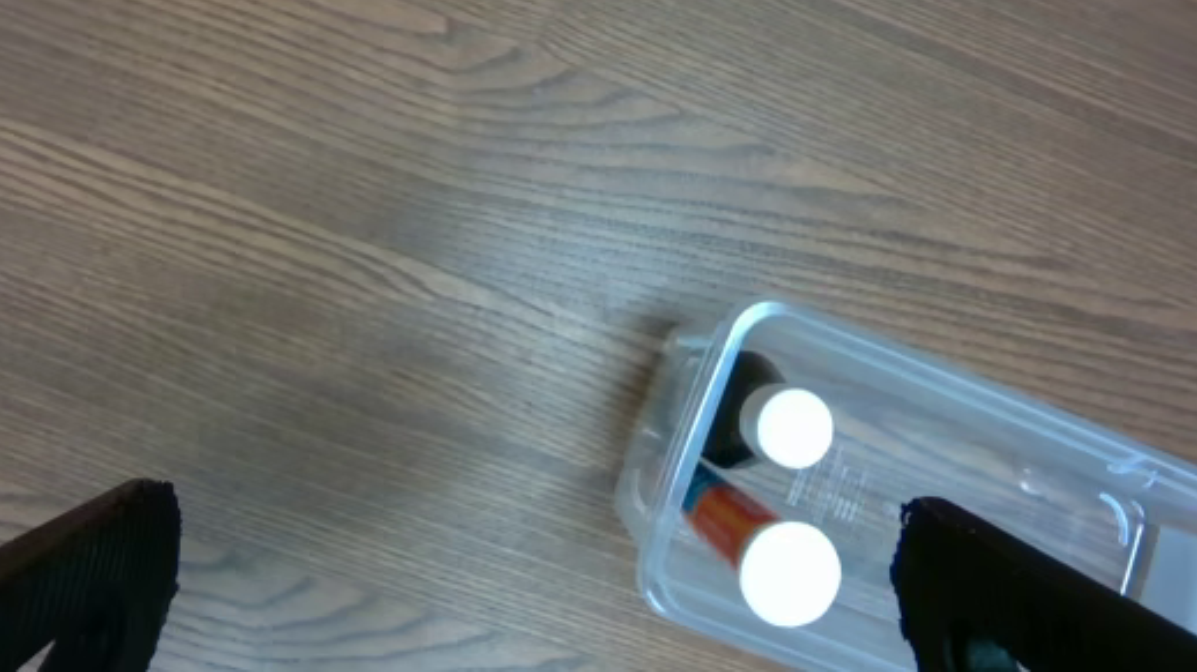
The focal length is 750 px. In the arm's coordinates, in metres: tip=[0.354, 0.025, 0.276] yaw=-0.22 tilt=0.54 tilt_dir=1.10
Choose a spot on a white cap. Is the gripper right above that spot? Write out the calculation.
White cap: at (791, 557)
Going straight down, the gripper lands at: (448, 365)
Error right in the image ≈ 0.110 m
Error up in the image ≈ -0.054 m
Image right, in the arm's axes = (cos(yaw), sin(yaw)) = (cos(-0.22), sin(-0.22)) = (0.976, -0.218)
Image up, in the arm's axes = (-sin(yaw), cos(yaw)) = (0.218, 0.976)
Move = error right × image right + error up × image up = 0.110 × (0.976, -0.218) + (-0.054) × (0.218, 0.976) = (0.096, -0.077) m
Target = tip + move = (0.354, 0.025) + (0.096, -0.077) = (0.450, -0.052) m
Length of the move = √(0.096² + (-0.077)²) = 0.123 m
Lined up (within 0.02 m)? 0.123 ≥ 0.02, so no
